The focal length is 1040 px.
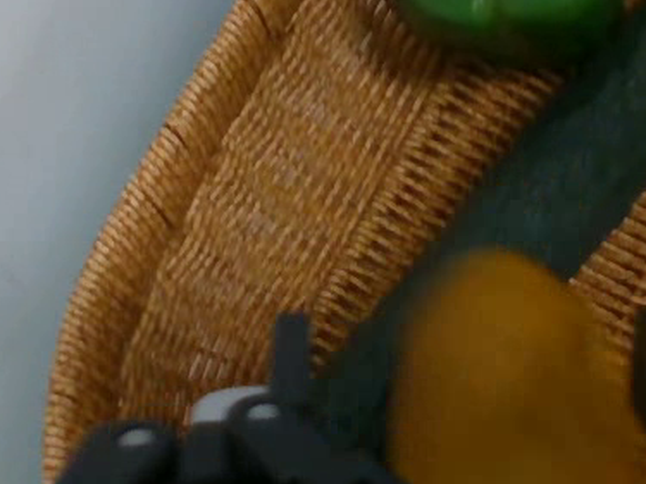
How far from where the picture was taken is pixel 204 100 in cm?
34.6

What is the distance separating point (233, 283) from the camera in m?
0.343

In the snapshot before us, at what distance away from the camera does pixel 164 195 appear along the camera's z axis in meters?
0.340

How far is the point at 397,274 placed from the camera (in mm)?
339

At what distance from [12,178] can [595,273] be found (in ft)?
0.819

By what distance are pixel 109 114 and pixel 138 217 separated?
0.582ft

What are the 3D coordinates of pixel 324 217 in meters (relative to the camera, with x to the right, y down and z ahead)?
(0.001, -0.008, 0.349)

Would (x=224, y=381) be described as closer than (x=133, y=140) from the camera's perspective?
Yes

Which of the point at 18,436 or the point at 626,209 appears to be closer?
the point at 626,209

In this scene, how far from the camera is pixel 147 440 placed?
13.8cm

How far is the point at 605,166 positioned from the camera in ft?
1.008

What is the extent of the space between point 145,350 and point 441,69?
0.138 meters

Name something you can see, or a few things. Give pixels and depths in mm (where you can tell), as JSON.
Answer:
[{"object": "brownish-yellow fruit", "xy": [510, 388]}, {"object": "cucumber", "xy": [615, 138], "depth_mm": 309}]

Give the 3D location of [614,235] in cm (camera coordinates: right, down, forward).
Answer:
(9.1, -0.2, 32.8)

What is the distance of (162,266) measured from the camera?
1.134 ft

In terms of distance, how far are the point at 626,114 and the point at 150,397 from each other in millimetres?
171

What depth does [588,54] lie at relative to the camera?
33.3 cm

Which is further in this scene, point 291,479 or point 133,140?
point 133,140
